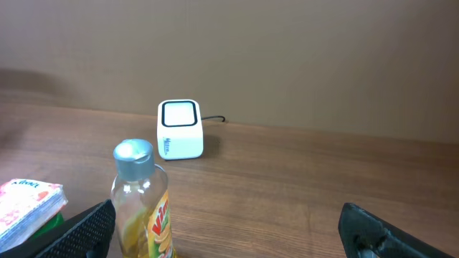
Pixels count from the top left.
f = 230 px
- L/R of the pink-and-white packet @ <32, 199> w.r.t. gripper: left
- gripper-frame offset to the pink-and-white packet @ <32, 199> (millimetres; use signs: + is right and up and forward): [-176, -73, 89]
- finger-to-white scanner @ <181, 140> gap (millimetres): 371
